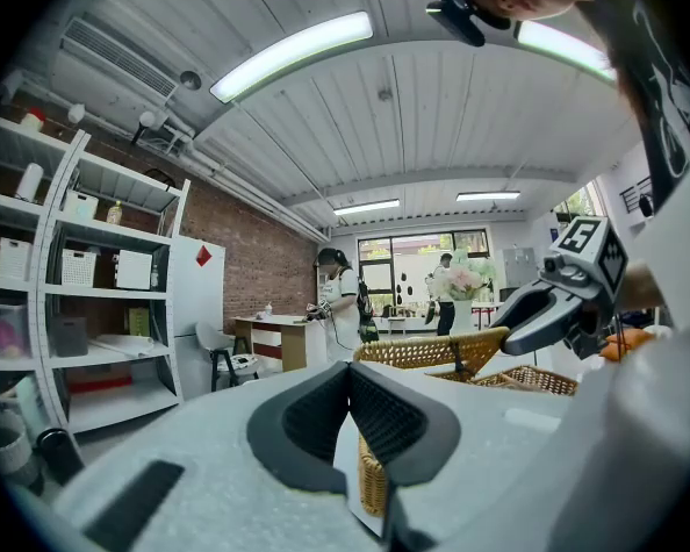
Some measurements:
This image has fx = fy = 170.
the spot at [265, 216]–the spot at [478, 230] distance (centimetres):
522.7
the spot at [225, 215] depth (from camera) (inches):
88.1
